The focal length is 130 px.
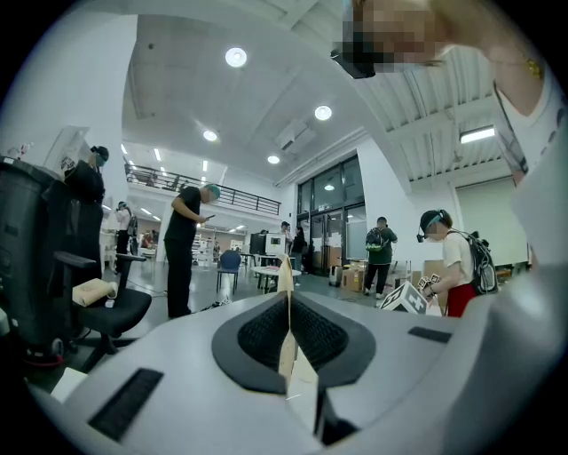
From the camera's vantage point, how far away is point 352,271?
2925 mm

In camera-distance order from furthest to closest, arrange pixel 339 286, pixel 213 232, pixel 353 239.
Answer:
pixel 213 232 → pixel 353 239 → pixel 339 286

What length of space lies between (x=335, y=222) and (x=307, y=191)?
7.268ft

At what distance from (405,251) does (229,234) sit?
7.25 metres

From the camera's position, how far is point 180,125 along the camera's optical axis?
397.3cm

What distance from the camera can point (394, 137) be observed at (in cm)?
140.3

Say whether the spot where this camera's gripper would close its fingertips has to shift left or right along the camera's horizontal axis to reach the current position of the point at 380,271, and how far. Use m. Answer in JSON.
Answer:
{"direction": "right", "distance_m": 1.903}

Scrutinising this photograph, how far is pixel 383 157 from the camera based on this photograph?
3090 millimetres

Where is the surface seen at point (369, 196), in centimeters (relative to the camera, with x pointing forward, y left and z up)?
(340.7, -240.5, 80.1)

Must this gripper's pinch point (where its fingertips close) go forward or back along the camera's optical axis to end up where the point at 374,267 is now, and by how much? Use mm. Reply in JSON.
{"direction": "forward", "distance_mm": 2299}

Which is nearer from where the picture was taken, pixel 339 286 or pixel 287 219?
pixel 339 286

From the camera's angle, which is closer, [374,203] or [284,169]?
[374,203]

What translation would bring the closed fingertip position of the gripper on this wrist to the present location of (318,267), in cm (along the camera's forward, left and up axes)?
(478.1, -124.3, -159.9)

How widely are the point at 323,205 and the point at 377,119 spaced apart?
406.0 centimetres

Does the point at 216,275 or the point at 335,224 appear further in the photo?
the point at 335,224

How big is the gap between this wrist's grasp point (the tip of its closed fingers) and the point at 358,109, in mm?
1825

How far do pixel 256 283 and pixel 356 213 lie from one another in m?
3.67

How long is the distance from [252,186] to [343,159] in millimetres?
4528

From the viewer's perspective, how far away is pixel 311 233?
5.51 meters

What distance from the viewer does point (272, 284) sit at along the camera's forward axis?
10.076 feet

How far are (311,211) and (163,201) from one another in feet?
19.79

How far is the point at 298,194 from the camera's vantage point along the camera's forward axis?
652.3cm

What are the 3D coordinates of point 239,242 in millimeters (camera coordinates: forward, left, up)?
(6909, 2486, -932)

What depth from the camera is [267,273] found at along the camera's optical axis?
1.11 m

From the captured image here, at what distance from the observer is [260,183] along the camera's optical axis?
696.0 cm

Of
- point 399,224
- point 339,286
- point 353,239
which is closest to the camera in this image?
point 399,224

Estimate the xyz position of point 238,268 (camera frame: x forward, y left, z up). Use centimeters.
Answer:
(257.6, 96.7, -90.3)
